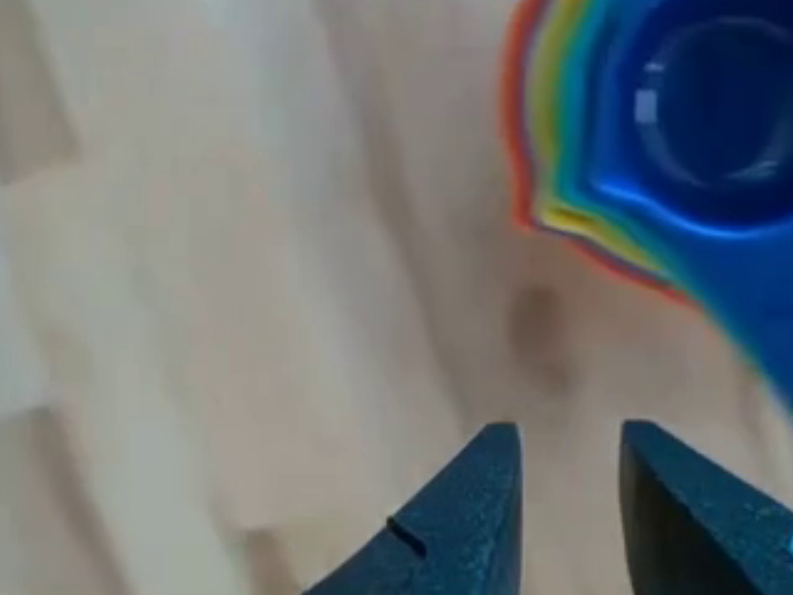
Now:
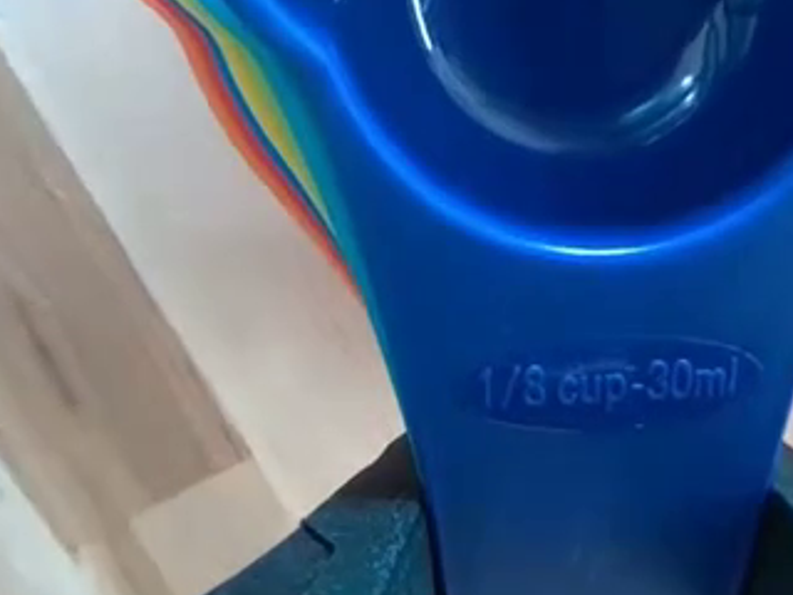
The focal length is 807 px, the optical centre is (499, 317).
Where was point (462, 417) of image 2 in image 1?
moved
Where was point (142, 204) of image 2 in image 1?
out of view
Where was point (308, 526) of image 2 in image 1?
on the gripper
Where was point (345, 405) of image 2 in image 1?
out of view
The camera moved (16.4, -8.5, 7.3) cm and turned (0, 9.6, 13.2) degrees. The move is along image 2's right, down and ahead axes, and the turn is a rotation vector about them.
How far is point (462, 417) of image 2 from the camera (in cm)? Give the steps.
Same point in image 1: it moved, so can't triangulate
Depth ≈ 7.7 cm
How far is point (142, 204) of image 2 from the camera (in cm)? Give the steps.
Same point in image 1: out of view, so can't triangulate
Depth ≈ 15.4 cm
